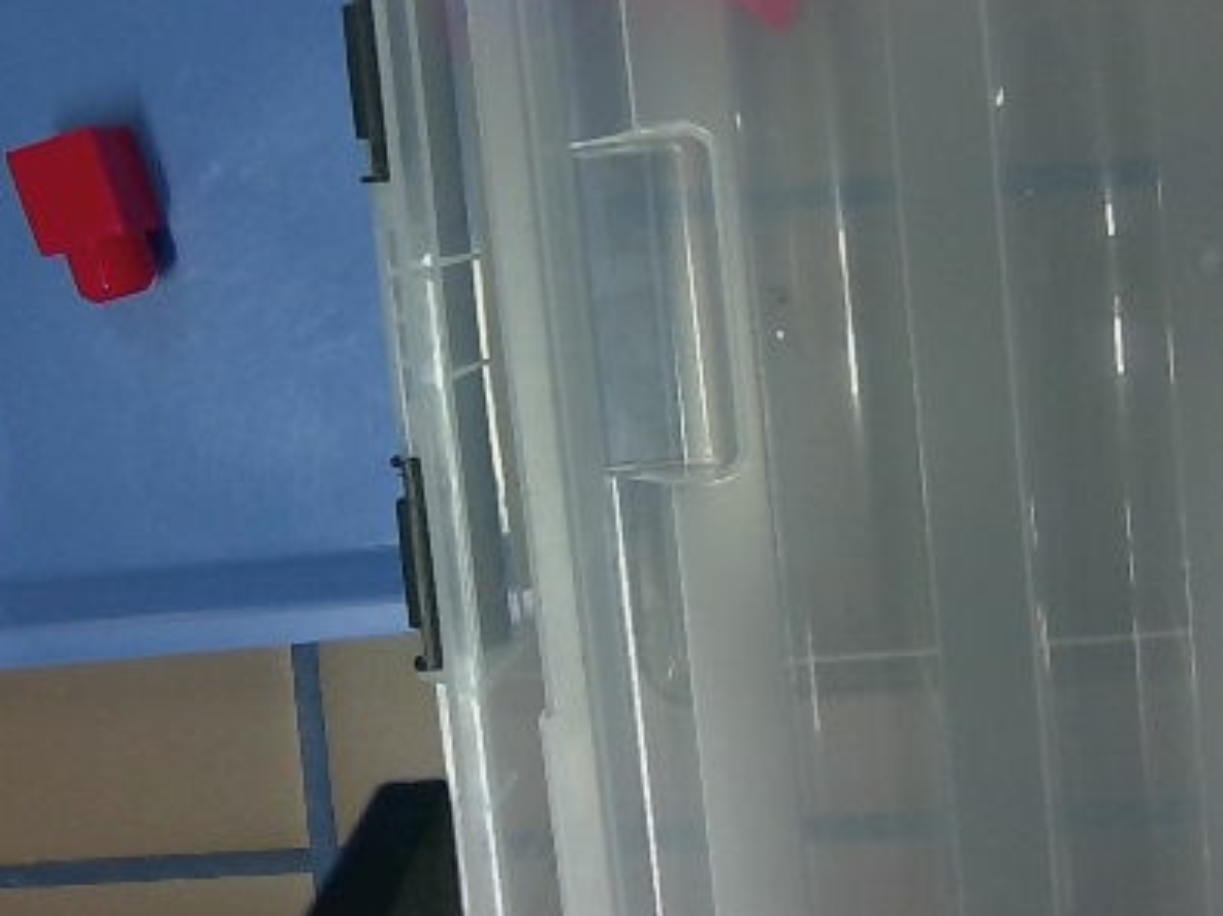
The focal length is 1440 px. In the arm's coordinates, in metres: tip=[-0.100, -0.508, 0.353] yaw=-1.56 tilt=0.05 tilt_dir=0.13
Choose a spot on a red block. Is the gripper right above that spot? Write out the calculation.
Red block: at (78, 177)
Spot straight below the gripper: (822, 390)
Error right in the image ≈ -0.247 m
Error up in the image ≈ 0.082 m
Image right, in the arm's axes = (cos(yaw), sin(yaw)) = (cos(-1.56), sin(-1.56)) = (0.011, -1.000)
Image up, in the arm's axes = (-sin(yaw), cos(yaw)) = (1.000, 0.011)
Move = error right × image right + error up × image up = -0.247 × (0.011, -1.000) + 0.082 × (1.000, 0.011) = (0.079, 0.248) m
New position = tip + move = (-0.100, -0.508) + (0.079, 0.248) = (-0.021, -0.260) m
Distance to move = √(0.079² + 0.248²) = 0.260 m
Lined up (within 0.02 m)? 0.260 ≥ 0.02, so no
